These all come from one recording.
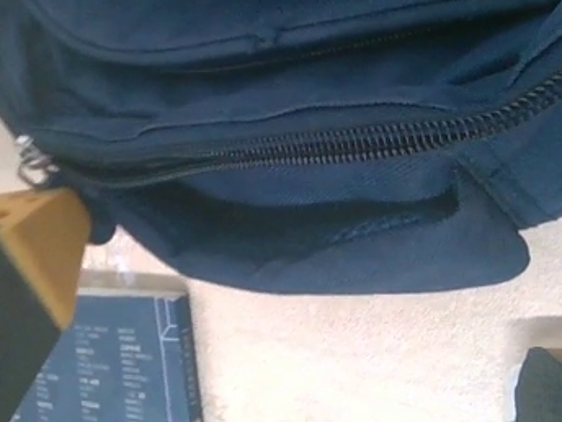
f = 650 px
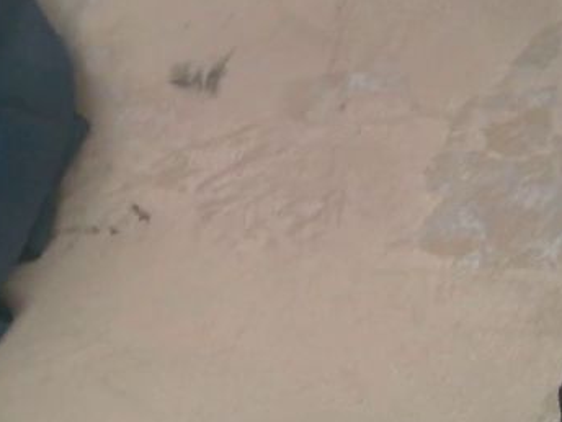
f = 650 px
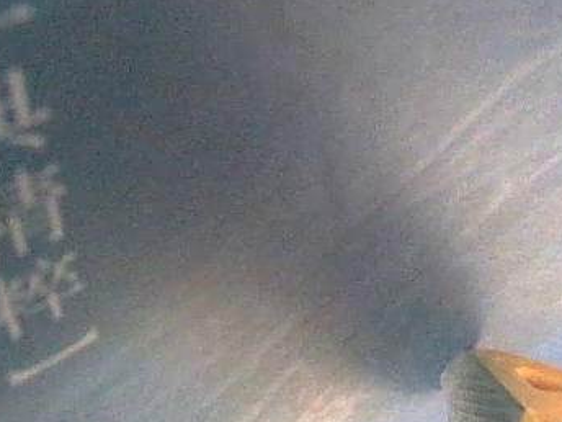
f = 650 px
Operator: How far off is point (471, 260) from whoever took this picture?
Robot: 7.9 cm
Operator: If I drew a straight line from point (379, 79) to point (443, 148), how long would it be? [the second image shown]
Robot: 4.4 cm
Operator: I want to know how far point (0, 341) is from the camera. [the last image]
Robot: 4.9 cm
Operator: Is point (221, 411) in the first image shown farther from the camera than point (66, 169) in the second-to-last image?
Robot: No
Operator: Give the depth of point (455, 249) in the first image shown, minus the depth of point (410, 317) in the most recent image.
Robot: 7.2 cm
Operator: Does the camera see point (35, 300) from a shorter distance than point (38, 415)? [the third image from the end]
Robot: Yes
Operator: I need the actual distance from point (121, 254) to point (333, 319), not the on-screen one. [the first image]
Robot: 11.0 cm
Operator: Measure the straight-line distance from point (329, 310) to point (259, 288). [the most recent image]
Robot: 1.2 cm
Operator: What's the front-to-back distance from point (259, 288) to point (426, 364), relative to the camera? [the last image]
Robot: 3.2 cm
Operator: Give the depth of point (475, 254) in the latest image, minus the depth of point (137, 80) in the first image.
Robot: -12.6 cm
